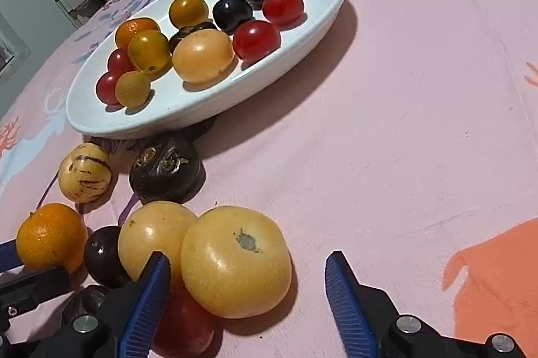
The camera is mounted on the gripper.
Suppose a laser rangefinder on the camera measures both. Which reflection returns later, the yellow round fruit at (x=236, y=266) or the red cherry tomato at (x=257, y=38)?
A: the yellow round fruit
B: the red cherry tomato
Answer:
B
If y counts upward from the bottom of the image, does max(y of the yellow round fruit at (x=236, y=266), y of the red cherry tomato at (x=257, y=38)) equal the y of the yellow round fruit at (x=236, y=266)?
A: no
B: yes
Answer:
A
Considering only the red cherry tomato at (x=257, y=38) and the yellow round fruit at (x=236, y=266), is the red cherry tomato at (x=257, y=38) in the background or the foreground?
A: the background
B: the foreground
Answer:
A
Suppose the picture is drawn on a screen starting at its bottom row. Which shows up first, the red cherry tomato at (x=257, y=38) or the yellow round fruit at (x=236, y=266)?
A: the red cherry tomato
B: the yellow round fruit
Answer:
B
